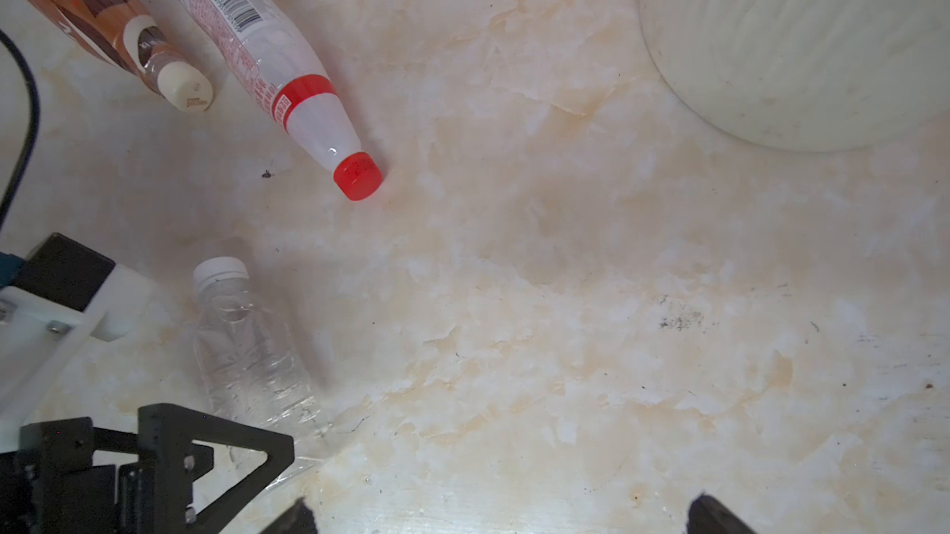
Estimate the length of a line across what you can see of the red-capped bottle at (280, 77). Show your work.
True span ≈ 5.3 cm
Opposite edges: (253, 98), (315, 52)
Span in the image = √((315 − 253)² + (98 − 52)²) = 77 px
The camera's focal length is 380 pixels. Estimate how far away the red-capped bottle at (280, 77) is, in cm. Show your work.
Depth = focal length × true span / span in the image = 380 × 5.3 / 77 = 26.2 cm
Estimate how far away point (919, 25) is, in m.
0.143
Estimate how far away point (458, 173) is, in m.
0.283
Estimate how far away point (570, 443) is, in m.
0.252
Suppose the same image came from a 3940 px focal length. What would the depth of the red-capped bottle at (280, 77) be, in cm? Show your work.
Depth = focal length × true span / span in the image = 3940 × 5.3 / 77 = 271.2 cm
